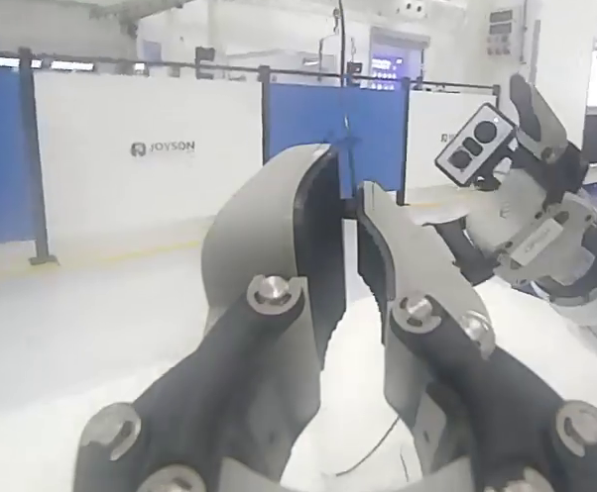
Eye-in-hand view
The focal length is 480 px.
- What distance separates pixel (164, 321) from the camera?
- Approx. 2223 millimetres
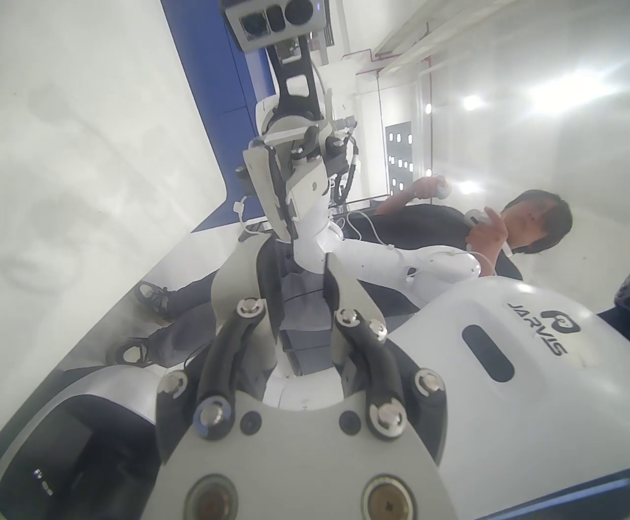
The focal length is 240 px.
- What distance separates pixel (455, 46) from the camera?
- Approx. 4703 millimetres
